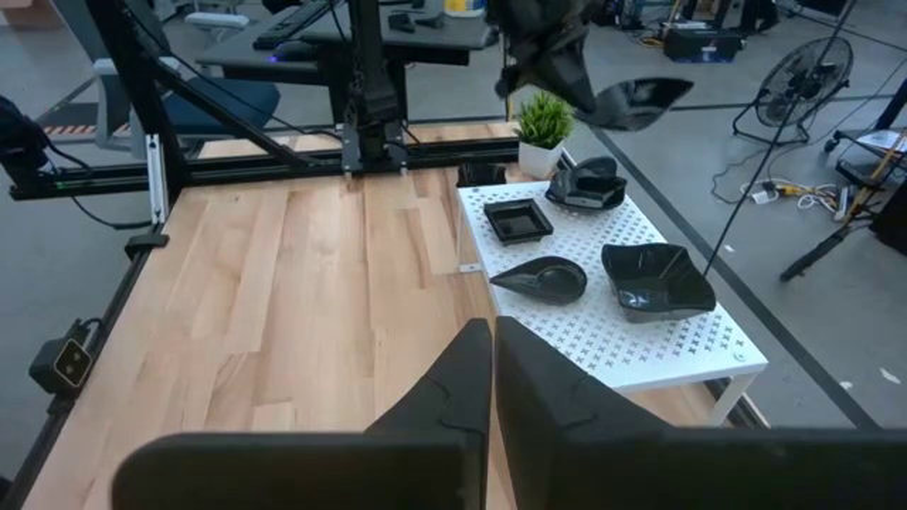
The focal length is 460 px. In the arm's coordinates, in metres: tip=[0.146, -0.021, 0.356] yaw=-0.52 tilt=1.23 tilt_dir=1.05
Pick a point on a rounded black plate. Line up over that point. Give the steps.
Rounded black plate: pixel (641, 97)
Spot straight below the gripper: below the picture
Error right in the picture ≈ 0.183 m
Error up in the picture ≈ 0.392 m
Picture right, in the arm's axes = (cos(yaw), sin(yaw)) = (cos(-0.52), sin(-0.52)) = (0.868, -0.497)
Picture up, in the arm's axes = (-sin(yaw), cos(yaw)) = (0.497, 0.868)
Move = error right × picture right + error up × picture up = 0.183 × (0.868, -0.497) + 0.392 × (0.497, 0.868) = (0.354, 0.249) m
Target = tip + move = (0.146, -0.021) + (0.354, 0.249) = (0.500, 0.228) m
Length of the move = √(0.354² + 0.249²) = 0.433 m
Lined up to begin with (within 0.02 m)? 0.433 ≥ 0.02, so no
